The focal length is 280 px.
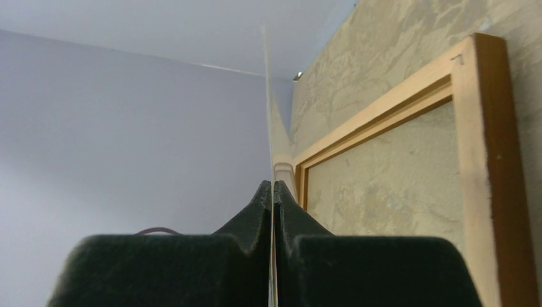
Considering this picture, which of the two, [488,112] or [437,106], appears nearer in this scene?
[488,112]

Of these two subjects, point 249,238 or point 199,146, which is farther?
point 199,146

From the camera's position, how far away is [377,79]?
10.24 inches

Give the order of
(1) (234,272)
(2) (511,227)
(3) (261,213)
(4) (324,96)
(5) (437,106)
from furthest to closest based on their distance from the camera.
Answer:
(4) (324,96) → (5) (437,106) → (2) (511,227) → (3) (261,213) → (1) (234,272)

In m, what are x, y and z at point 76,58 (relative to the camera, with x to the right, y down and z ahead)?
(-0.414, -0.206, 0.567)

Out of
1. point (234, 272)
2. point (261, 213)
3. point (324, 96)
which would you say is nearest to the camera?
point (234, 272)

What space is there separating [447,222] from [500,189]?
51 millimetres

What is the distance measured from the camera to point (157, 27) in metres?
0.48

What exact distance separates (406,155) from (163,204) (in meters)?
0.51

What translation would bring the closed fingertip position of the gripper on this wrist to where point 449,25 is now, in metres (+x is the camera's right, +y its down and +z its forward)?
(0.114, -0.101, 0.027)

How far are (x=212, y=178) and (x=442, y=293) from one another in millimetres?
592

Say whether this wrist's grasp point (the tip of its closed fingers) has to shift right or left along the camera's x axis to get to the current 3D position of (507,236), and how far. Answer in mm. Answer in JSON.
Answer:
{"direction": "right", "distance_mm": 100}

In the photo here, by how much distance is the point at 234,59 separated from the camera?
22.40 inches

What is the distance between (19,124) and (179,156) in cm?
30.9

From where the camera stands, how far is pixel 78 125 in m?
0.56

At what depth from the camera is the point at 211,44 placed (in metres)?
0.52

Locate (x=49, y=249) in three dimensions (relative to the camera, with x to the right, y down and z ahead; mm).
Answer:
(-436, 175, 527)

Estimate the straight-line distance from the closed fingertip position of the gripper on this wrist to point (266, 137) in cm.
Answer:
48.8

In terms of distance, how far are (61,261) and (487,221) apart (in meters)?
0.67

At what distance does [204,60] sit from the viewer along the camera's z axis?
1.930 feet

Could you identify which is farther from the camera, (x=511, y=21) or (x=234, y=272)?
(x=511, y=21)

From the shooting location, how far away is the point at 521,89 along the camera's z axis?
5.08 inches

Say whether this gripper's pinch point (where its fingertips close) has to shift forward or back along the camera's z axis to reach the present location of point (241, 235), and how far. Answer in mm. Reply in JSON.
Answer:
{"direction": "back", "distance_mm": 72}

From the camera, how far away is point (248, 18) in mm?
420

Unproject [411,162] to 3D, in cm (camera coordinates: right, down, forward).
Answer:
(9.8, 0.3, 20.0)

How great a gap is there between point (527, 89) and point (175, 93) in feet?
1.94

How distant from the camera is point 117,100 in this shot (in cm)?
57.5
